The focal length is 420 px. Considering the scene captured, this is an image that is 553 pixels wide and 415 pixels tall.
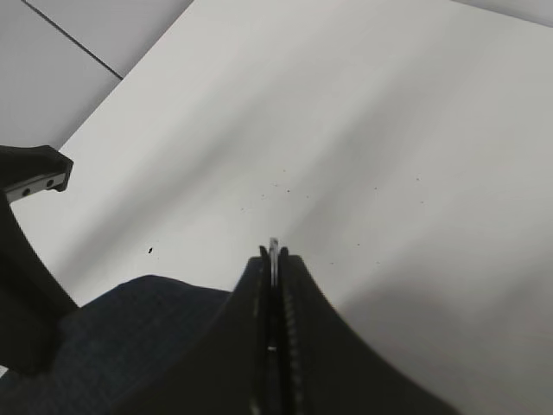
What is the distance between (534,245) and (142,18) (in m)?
0.589

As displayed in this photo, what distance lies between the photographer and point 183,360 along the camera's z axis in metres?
0.071

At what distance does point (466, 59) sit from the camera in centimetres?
33.2

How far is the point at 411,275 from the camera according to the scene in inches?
11.01

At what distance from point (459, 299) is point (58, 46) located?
0.596 metres

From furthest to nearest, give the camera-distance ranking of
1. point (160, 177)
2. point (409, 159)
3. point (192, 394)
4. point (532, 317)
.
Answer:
point (160, 177) > point (409, 159) > point (532, 317) > point (192, 394)

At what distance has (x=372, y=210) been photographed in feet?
1.040

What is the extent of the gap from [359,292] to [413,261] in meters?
0.042

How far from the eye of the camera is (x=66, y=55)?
60.5 centimetres

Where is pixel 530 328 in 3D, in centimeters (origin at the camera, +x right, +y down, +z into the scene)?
(13.6, 7.4, 23.2)

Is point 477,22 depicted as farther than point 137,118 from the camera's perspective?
No

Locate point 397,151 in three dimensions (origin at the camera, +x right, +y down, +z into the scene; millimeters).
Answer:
(92, -31, 329)

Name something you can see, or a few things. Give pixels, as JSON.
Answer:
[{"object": "thin ring", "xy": [272, 250]}]

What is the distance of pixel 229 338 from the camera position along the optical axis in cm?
7.7

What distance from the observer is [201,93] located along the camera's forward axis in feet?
1.722

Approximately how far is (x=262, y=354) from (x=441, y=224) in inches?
9.37

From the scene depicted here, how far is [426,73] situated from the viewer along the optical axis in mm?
347

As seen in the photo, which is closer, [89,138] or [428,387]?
[428,387]
